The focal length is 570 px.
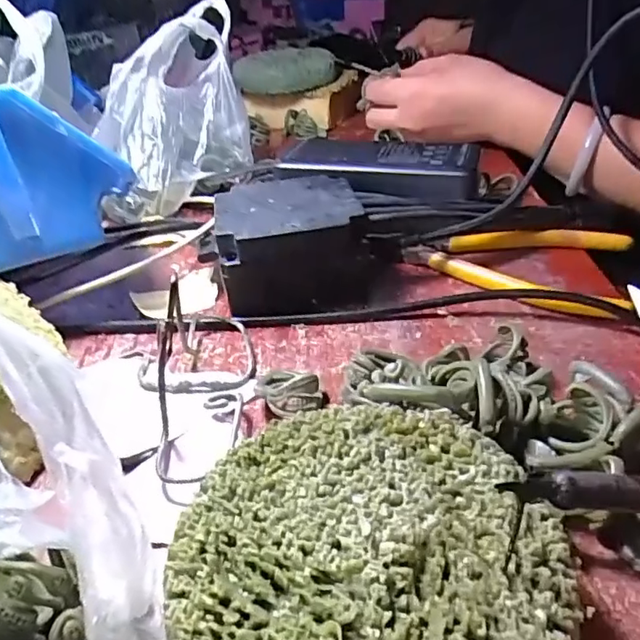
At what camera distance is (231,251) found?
288mm

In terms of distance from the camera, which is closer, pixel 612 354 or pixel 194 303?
pixel 612 354

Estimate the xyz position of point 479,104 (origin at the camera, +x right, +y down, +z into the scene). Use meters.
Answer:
(0.130, -0.176, 0.464)

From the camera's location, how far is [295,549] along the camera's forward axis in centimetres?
14.1

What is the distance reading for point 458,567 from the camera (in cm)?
13.7

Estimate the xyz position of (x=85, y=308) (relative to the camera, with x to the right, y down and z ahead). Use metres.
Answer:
(-0.137, -0.007, 0.332)

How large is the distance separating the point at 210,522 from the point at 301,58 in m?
0.524

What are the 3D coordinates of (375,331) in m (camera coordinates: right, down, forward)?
(0.029, 0.006, 0.292)

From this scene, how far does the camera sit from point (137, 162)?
0.399 m

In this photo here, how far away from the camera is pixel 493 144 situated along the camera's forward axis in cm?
49.1

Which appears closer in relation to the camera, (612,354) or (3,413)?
(3,413)

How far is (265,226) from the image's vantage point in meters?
0.292

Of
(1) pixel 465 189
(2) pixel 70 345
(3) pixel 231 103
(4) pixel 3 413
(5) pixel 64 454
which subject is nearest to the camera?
(5) pixel 64 454

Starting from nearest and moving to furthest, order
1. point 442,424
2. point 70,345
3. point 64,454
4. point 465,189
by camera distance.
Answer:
point 64,454 < point 442,424 < point 70,345 < point 465,189

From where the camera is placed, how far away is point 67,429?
0.125 meters

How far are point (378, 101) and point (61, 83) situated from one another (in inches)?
10.22

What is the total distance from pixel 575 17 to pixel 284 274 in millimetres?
478

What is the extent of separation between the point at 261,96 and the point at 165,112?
0.194m

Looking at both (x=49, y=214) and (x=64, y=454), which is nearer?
(x=64, y=454)

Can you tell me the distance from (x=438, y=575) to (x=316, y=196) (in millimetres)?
226

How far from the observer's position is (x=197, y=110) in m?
0.422

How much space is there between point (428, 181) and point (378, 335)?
4.42 inches

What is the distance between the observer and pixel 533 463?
187 mm
